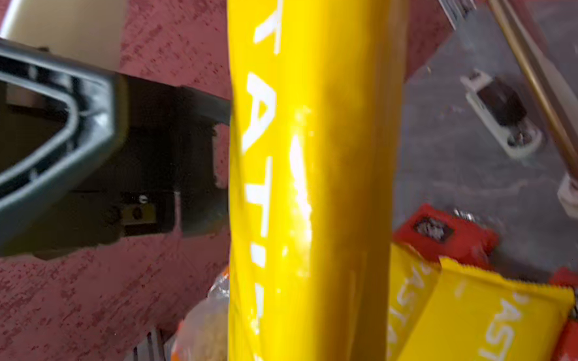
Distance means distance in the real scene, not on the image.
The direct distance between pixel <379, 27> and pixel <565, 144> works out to 26.6cm.
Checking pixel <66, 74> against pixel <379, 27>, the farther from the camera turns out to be pixel <66, 74>.
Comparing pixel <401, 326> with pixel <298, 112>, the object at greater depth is pixel <401, 326>.
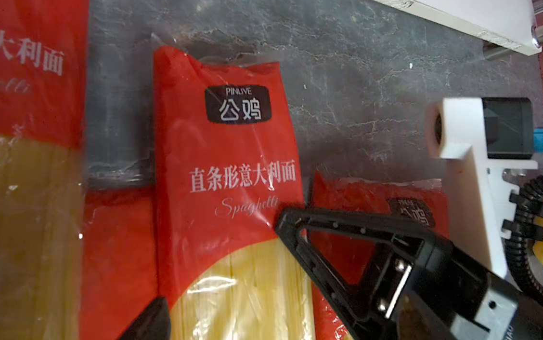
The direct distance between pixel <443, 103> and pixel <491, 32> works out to 26.5cm.
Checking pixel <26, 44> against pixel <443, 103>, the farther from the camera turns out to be pixel <443, 103>.
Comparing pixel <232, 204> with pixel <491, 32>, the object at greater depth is pixel <491, 32>.
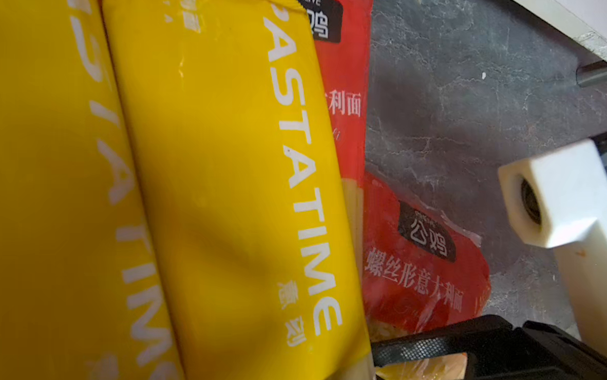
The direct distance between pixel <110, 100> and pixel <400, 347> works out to 14.5cm.
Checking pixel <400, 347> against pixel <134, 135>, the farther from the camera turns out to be pixel <400, 347>.
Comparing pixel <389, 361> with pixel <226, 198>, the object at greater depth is pixel <389, 361>.
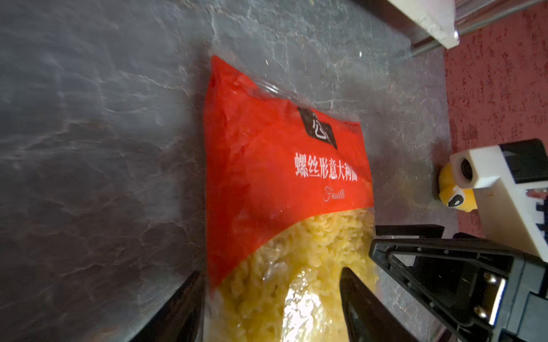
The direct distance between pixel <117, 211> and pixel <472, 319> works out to 22.0cm.
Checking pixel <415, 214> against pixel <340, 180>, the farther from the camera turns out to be pixel <415, 214>.
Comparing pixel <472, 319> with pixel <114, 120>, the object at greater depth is pixel <472, 319>.
